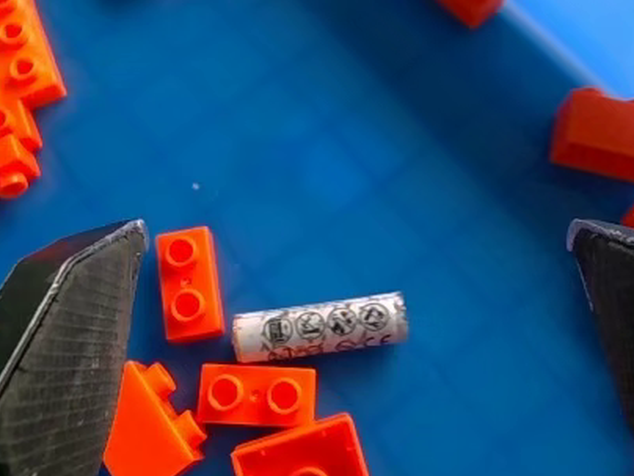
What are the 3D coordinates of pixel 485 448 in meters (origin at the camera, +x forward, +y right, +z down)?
(0.161, 0.043, 0.053)

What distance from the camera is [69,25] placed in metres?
0.203

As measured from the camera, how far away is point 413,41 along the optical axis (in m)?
0.196

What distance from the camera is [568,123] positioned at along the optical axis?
17.4 cm

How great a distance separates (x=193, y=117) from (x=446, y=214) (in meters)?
0.083

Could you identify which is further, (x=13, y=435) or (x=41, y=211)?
(x=41, y=211)

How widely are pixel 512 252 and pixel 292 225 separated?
0.063m

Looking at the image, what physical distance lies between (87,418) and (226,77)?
0.137m

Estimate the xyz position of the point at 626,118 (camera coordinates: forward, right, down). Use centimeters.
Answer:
(17.3, 8.7, -3.4)

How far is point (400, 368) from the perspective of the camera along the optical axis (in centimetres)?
16.8

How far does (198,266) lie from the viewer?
169 mm

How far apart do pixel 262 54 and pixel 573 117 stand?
9.6cm

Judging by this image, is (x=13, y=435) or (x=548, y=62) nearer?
(x=13, y=435)

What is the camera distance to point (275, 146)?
0.616 ft

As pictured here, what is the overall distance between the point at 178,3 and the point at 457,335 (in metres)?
0.139

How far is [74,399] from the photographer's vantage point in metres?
0.076

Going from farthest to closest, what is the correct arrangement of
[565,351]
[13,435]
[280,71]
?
[280,71], [565,351], [13,435]

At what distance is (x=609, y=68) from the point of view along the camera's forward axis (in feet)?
0.596

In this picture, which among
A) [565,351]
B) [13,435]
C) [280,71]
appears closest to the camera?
[13,435]

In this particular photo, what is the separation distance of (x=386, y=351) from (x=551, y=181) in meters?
0.069

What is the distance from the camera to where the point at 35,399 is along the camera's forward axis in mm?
66

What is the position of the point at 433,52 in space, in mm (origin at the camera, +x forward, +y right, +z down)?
(195, 37, -59)
